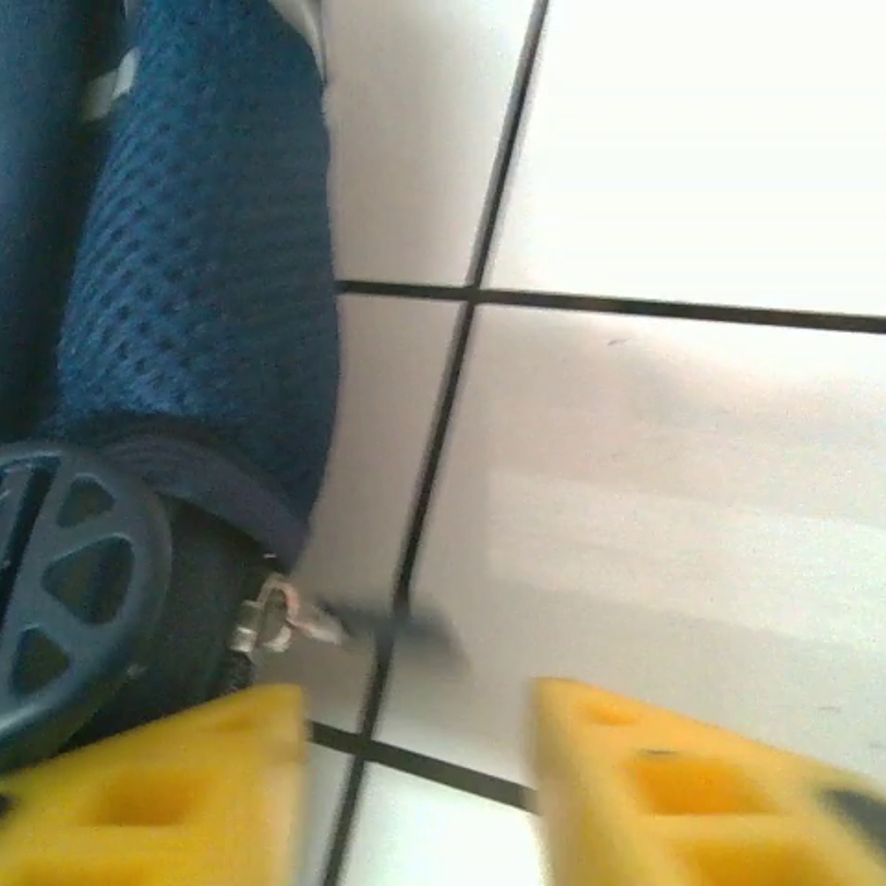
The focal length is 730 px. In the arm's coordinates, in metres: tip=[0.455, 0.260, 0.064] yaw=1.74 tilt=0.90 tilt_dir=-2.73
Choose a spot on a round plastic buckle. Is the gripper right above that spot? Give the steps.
Round plastic buckle: at (13, 591)
Spot straight below the gripper: (492, 731)
Offset right in the picture ≈ -0.030 m
Offset up in the picture ≈ 0.011 m
Picture right, in the arm's axes = (cos(yaw), sin(yaw)) = (cos(1.74), sin(1.74)) = (-0.168, 0.986)
Picture up, in the arm's axes = (-sin(yaw), cos(yaw)) = (-0.986, -0.168)
Move = offset right × picture right + offset up × picture up = -0.030 × (-0.168, 0.986) + 0.011 × (-0.986, -0.168) = (-0.006, -0.031) m
New position = tip + move = (0.455, 0.260) + (-0.006, -0.031) = (0.449, 0.229) m
Length of the move = √((-0.006)² + (-0.031)²) = 0.032 m
Lined up (within 0.02 m)? 0.032 ≥ 0.02, so no
